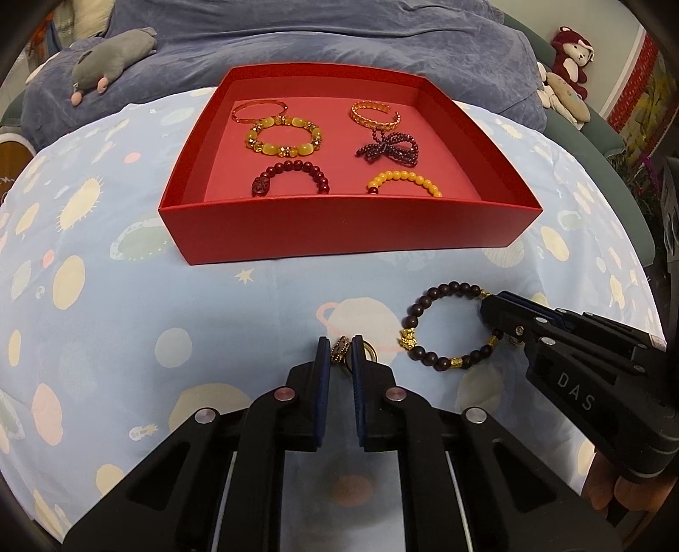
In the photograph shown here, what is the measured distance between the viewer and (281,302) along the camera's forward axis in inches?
5.44

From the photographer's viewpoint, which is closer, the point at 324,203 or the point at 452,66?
the point at 324,203

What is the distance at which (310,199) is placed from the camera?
11.1 cm

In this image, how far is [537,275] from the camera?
177mm

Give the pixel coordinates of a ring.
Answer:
(339, 350)

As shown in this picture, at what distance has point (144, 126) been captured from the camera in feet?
0.69

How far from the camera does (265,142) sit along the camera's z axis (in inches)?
8.10

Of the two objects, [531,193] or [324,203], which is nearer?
[324,203]

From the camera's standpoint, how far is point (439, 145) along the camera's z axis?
244mm

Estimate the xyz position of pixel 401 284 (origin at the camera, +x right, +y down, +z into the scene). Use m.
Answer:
(0.037, 0.005, 0.154)

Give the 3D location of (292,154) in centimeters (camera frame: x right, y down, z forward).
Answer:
(-3.9, -10.0, 19.7)

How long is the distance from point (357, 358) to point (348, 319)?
0.04 m

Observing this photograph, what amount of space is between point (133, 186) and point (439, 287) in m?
0.26

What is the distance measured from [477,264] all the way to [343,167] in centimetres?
12.9

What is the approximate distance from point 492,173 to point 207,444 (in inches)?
10.12

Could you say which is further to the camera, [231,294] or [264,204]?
[231,294]

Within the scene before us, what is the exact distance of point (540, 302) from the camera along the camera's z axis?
16.5cm

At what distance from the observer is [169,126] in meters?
0.21
